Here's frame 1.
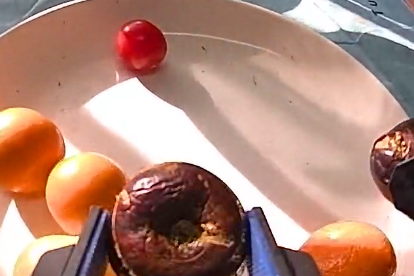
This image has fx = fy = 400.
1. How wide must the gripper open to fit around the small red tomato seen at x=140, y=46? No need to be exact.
~3 centimetres
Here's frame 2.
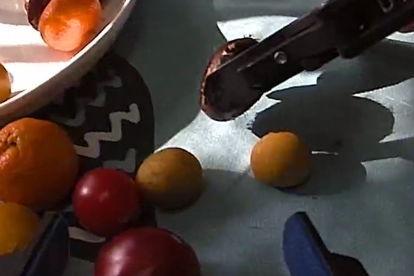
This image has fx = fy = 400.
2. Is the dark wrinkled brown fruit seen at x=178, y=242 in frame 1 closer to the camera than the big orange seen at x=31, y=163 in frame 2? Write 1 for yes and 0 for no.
1
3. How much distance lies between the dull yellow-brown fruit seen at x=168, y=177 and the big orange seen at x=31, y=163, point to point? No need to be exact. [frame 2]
~6 centimetres
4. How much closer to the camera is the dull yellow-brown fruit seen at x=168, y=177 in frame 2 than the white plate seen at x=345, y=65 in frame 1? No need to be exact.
7 centimetres
